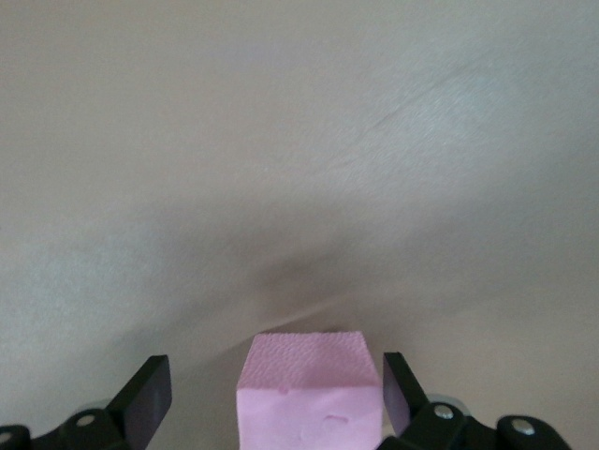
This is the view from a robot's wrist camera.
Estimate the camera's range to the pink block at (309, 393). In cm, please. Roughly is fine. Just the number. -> 15
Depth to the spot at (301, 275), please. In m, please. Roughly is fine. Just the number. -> 0.20
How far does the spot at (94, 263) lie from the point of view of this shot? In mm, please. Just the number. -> 205
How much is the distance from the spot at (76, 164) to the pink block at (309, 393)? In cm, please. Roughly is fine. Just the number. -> 17
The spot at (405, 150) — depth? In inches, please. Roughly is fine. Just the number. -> 8
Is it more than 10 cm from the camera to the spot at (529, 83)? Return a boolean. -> true
